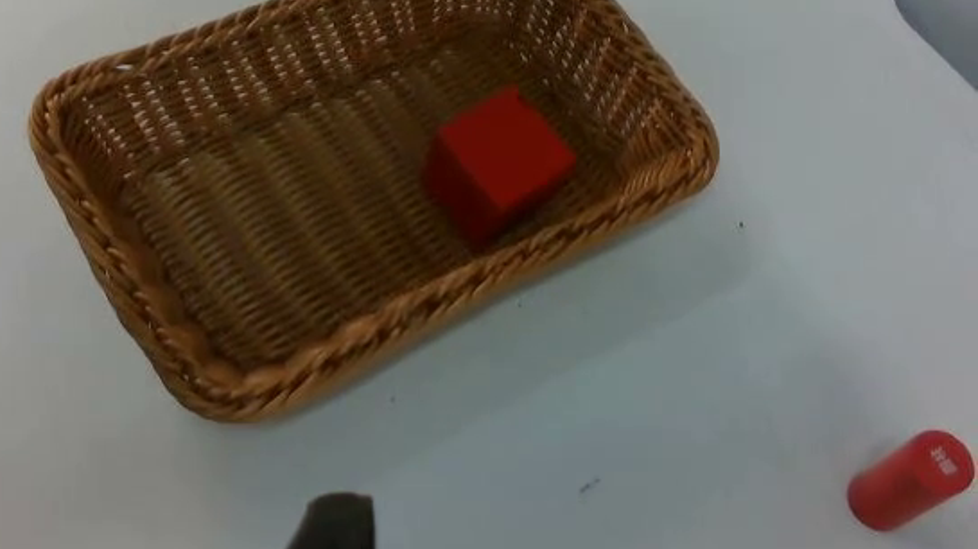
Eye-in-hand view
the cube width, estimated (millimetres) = 65
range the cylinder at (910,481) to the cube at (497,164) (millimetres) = 226
